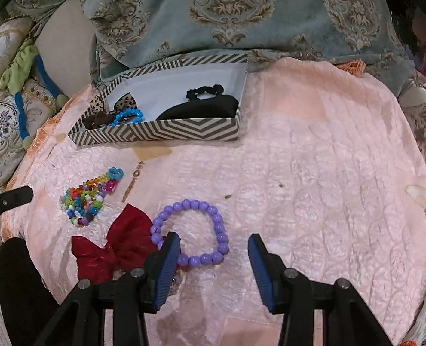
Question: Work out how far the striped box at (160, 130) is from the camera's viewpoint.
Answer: 22.7 cm.

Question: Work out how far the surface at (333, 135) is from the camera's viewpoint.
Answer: 19.8 cm.

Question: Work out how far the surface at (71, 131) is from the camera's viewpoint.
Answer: 28.2 cm.

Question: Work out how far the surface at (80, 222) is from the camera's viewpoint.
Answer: 17.9 cm.

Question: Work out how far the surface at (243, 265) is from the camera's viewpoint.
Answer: 12.8 cm.

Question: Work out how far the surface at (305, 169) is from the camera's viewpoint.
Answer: 17.5 cm.

